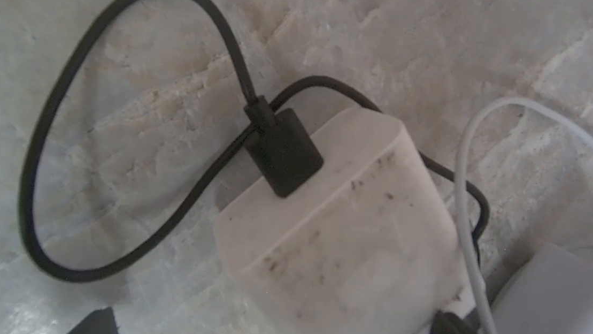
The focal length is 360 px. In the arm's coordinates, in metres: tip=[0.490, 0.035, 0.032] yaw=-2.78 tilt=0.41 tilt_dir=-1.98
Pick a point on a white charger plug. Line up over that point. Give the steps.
White charger plug: at (341, 224)
Where the gripper would land: (267, 329)
Gap right in the image ≈ 0.015 m
Gap up in the image ≈ 0.029 m
Image right, in the arm's axes = (cos(yaw), sin(yaw)) = (cos(-2.78), sin(-2.78)) = (-0.935, -0.354)
Image up, in the arm's axes = (-sin(yaw), cos(yaw)) = (0.354, -0.935)
Move = gap right * image right + gap up * image up = 0.015 * (-0.935, -0.354) + 0.029 * (0.354, -0.935) = (-0.004, -0.032) m
Target = tip + move = (0.490, 0.035) + (-0.004, -0.032) = (0.486, 0.003) m
Length of the move = sqrt((-0.004)^2 + (-0.032)^2) = 0.032 m
Lined up to begin with (within 0.02 m)? 0.032 >= 0.02, so no
